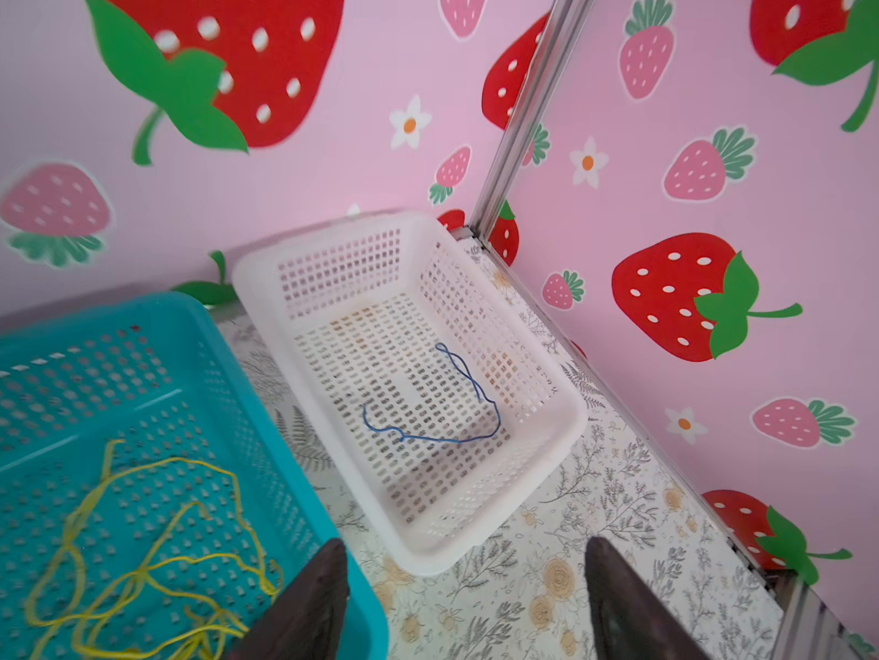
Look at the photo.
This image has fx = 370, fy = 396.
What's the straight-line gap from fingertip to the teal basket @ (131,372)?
41.1 cm

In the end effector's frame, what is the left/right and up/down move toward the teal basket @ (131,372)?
left by 31.8 cm and down by 8.9 cm

